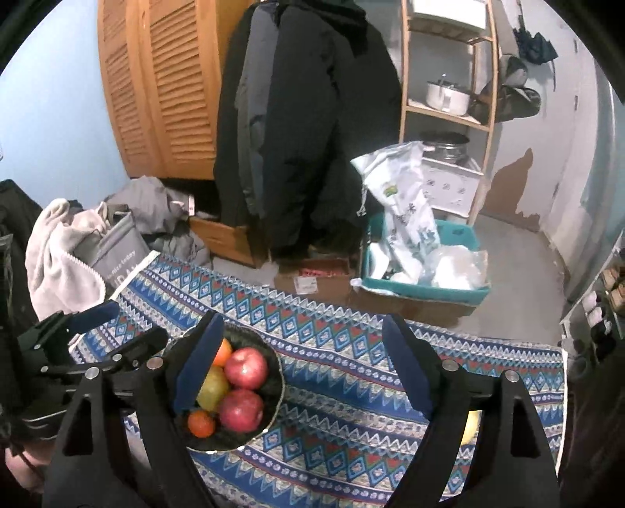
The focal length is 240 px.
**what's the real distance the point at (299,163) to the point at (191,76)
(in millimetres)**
About 487 millimetres, straight-line.

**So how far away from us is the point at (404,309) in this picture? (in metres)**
Roughly 0.583 metres from the viewpoint.

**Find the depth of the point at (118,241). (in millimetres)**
Maybe 550 millimetres.

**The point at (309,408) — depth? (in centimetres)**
The point at (309,408) sits about 32.0 centimetres away.

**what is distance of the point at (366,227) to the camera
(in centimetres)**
The depth is 67.6 centimetres.

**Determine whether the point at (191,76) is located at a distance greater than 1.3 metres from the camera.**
no

